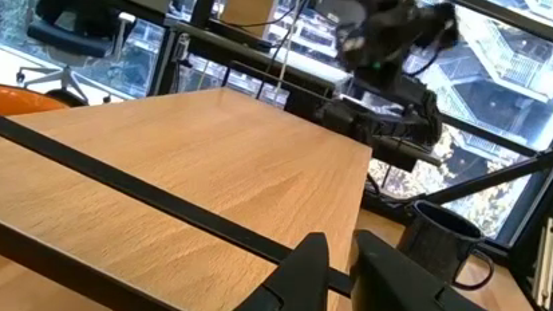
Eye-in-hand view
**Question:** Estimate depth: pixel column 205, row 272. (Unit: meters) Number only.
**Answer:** 0.172

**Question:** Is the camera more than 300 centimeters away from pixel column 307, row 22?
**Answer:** Nope.

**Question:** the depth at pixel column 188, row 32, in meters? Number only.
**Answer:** 1.159

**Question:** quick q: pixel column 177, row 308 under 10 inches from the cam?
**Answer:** Yep.

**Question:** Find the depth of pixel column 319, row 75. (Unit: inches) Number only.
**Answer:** 45.3

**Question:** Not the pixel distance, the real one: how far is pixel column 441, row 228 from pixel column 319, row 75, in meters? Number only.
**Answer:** 0.660

